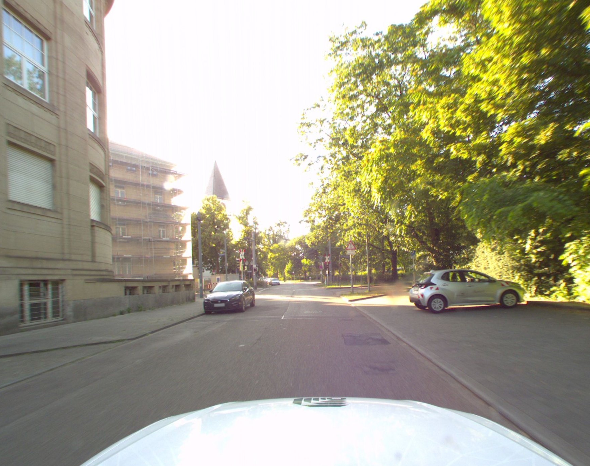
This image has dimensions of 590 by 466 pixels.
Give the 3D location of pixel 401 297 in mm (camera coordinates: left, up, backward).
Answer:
(-6176, -3688, -18256)

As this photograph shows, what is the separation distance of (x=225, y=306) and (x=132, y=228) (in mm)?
26590

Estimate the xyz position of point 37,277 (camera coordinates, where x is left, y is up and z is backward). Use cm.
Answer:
(810, -145, -1081)

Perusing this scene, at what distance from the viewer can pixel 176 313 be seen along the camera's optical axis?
15.0 meters

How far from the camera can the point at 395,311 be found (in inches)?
475

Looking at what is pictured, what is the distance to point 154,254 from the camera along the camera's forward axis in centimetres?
3890

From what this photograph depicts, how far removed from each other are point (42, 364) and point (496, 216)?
1116 centimetres

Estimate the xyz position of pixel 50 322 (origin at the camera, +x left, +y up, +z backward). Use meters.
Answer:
(8.15, -2.99, -11.21)

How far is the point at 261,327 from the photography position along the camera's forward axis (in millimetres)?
9775

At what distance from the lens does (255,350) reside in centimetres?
656

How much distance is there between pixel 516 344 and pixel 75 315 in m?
13.6

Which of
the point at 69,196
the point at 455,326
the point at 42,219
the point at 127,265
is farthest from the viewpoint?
the point at 127,265

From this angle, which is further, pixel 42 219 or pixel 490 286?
pixel 42 219

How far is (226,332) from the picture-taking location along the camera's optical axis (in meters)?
9.08

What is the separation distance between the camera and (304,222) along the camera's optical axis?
32199 millimetres

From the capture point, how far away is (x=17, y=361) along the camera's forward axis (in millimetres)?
6902

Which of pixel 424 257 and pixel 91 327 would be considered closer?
pixel 91 327

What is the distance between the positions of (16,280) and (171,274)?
2930cm

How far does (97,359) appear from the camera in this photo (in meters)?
6.77

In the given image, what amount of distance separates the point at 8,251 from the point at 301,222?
23.8 meters

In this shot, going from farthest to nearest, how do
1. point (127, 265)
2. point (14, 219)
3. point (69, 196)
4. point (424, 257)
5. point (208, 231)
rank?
point (208, 231) > point (127, 265) > point (424, 257) > point (69, 196) > point (14, 219)

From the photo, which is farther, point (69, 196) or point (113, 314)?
point (113, 314)

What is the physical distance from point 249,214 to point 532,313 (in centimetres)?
5695
